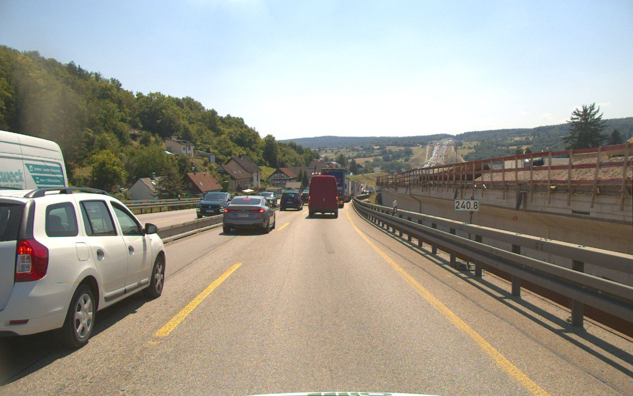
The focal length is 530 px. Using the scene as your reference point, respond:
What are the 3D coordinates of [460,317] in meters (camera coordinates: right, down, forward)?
(1.76, 1.48, 6.75)

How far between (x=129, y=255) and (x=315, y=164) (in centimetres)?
5168

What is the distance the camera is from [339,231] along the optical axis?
21870 mm

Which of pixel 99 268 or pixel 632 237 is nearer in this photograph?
pixel 99 268

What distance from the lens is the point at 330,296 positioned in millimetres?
8032

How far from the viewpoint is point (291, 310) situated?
7183 millimetres

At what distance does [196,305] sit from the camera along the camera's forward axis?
743 centimetres

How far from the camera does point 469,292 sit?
858cm

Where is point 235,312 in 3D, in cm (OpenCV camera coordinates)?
(-113, 147, 702)

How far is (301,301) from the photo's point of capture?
303 inches

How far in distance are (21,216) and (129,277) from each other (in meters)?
2.21

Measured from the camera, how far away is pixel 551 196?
21.0m

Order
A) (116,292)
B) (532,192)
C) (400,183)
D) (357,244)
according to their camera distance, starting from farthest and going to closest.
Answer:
(400,183) > (532,192) > (357,244) > (116,292)

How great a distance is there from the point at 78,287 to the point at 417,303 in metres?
4.62

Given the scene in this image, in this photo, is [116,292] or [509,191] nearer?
[116,292]

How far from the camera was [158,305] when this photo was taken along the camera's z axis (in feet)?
24.1

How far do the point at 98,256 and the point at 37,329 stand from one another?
1327 mm

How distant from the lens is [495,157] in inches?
1065

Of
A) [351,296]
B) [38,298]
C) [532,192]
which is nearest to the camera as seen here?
[38,298]

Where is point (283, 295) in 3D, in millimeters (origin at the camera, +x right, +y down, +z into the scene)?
(-586, 1467, 8130)

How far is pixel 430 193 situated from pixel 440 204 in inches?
86.0

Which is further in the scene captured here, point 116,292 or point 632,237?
point 632,237

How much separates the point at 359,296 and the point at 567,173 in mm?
18904
